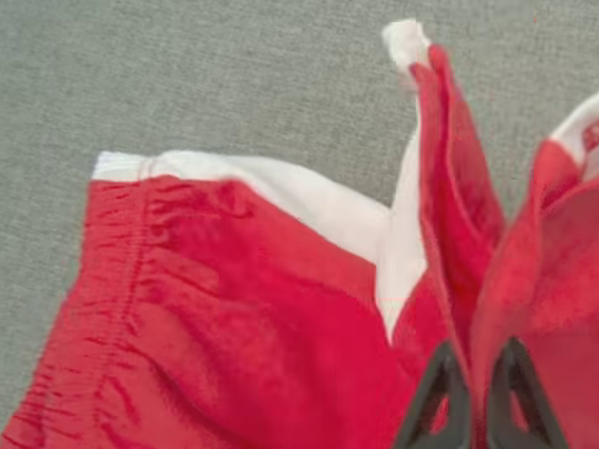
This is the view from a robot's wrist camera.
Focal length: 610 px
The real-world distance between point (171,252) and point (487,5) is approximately 14.3cm.
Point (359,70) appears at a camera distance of 22.9cm.
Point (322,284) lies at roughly 17.8cm from the camera.
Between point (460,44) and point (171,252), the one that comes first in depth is point (171,252).
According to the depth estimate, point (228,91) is 24.1cm from the camera.
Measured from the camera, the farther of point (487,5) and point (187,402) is point (487,5).
